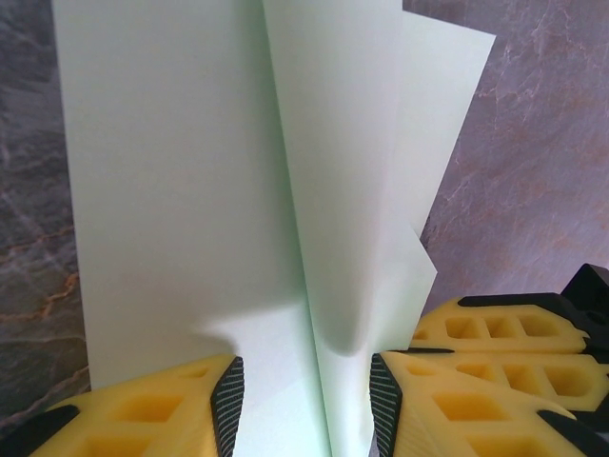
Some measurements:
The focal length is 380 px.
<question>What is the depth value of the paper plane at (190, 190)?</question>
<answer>2.6 in</answer>
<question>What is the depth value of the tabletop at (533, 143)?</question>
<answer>6.4 in</answer>
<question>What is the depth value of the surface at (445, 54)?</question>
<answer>3.9 in</answer>
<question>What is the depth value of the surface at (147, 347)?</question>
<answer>2.9 in</answer>
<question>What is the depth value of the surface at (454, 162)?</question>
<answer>4.9 in</answer>
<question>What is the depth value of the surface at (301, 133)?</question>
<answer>3.1 in</answer>
